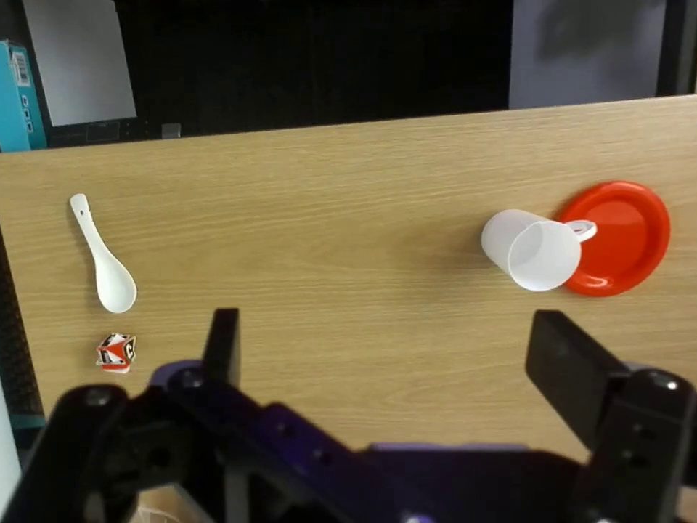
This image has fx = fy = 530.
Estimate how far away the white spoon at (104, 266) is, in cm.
60.1
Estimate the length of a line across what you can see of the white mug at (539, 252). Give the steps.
Actual size: about 10.3 cm
Edges: (481, 242), (580, 259)
Size in the image = sqrt((580 - 481)^2 + (259 - 242)^2) = 100 px
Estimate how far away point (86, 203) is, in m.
0.600
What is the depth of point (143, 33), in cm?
122.9
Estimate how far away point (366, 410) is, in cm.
68.9
